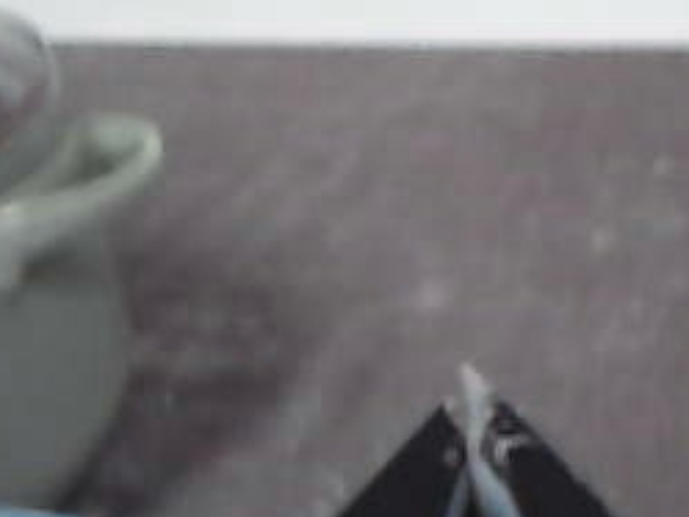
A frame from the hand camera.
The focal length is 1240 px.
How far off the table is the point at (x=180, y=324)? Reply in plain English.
Its height is 0.0 centimeters.

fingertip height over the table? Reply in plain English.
The drop is 17.8 centimeters.

